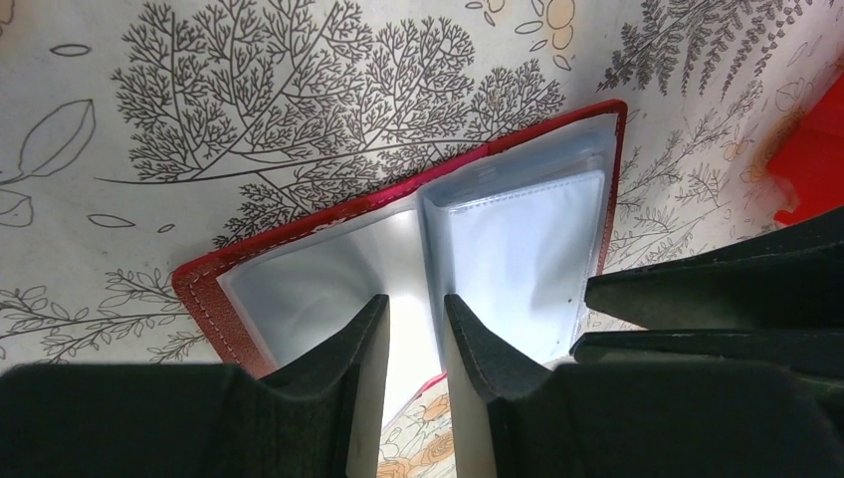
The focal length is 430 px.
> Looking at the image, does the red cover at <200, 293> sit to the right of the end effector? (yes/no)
No.
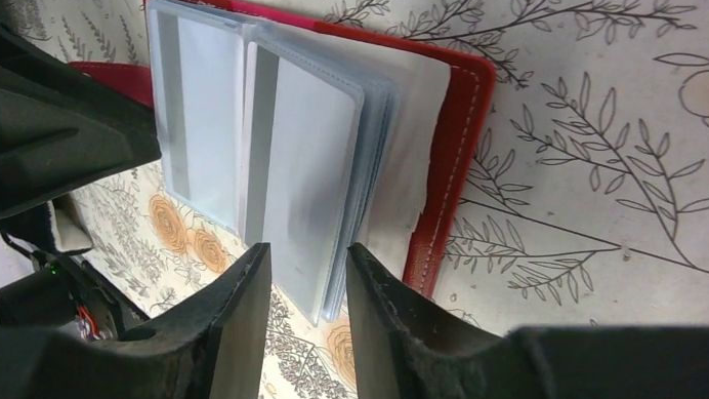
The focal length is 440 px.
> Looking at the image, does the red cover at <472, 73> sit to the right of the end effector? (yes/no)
Yes.
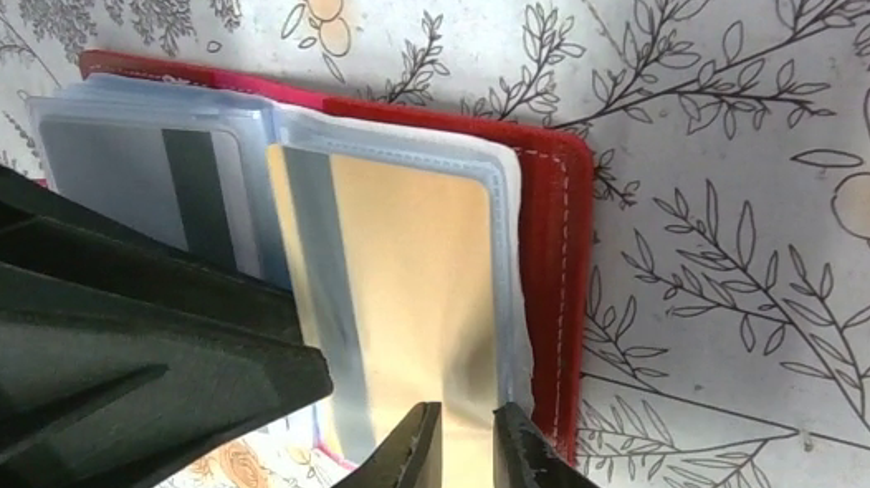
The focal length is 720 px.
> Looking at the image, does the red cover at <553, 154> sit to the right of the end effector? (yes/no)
Yes.
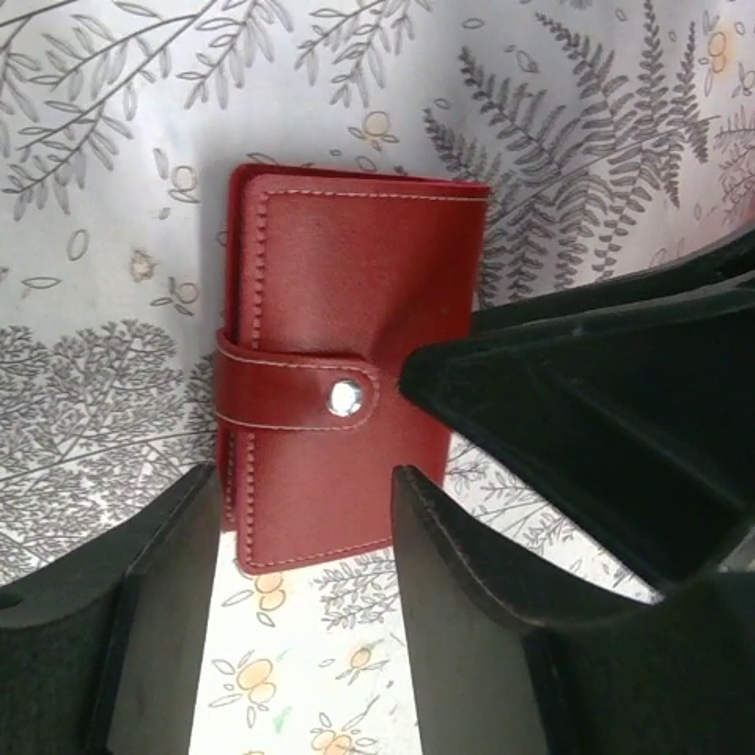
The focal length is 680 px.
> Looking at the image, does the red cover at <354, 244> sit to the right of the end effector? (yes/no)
Yes.
